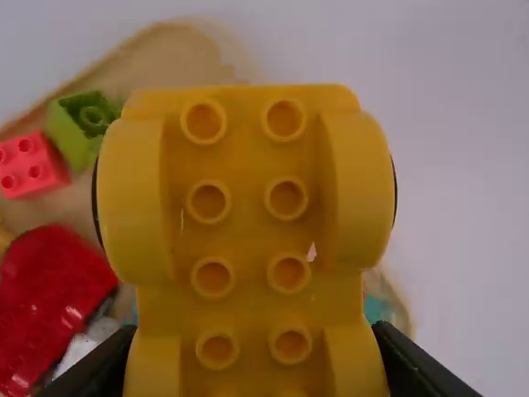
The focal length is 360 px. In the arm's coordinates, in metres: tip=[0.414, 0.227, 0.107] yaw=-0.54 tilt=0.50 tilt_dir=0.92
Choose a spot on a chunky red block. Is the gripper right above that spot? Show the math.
Chunky red block: pixel (28, 167)
Spot straight below the gripper: (258, 343)
Error right in the picture ~ -0.126 m
Error up in the picture ~ 0.068 m
Picture right, in the arm's axes = (cos(yaw), sin(yaw)) = (cos(-0.54), sin(-0.54)) = (0.858, -0.514)
Picture up, in the arm's axes = (-sin(yaw), cos(yaw)) = (0.514, 0.858)
Move = error right * picture right + error up * picture up = -0.126 * (0.858, -0.514) + 0.068 * (0.514, 0.858) = (-0.073, 0.123) m
Target = tip + move = (0.414, 0.227) + (-0.073, 0.123) = (0.341, 0.350) m
Distance to move = sqrt((-0.073)**2 + 0.123**2) = 0.143 m
Lined up (within 0.02 m)? 0.143 >= 0.02, so no
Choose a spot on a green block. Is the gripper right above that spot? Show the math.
Green block: pixel (79, 119)
Spot straight below the gripper: (258, 343)
Error right in the picture ~ -0.095 m
Error up in the picture ~ 0.095 m
Picture right, in the arm's axes = (cos(yaw), sin(yaw)) = (cos(-0.54), sin(-0.54)) = (0.858, -0.514)
Picture up, in the arm's axes = (-sin(yaw), cos(yaw)) = (0.514, 0.858)
Move = error right * picture right + error up * picture up = -0.095 * (0.858, -0.514) + 0.095 * (0.514, 0.858) = (-0.033, 0.130) m
Target = tip + move = (0.414, 0.227) + (-0.033, 0.130) = (0.381, 0.357) m
Distance to move = sqrt((-0.033)**2 + 0.130**2) = 0.134 m
Lined up (within 0.02 m)? 0.134 >= 0.02, so no
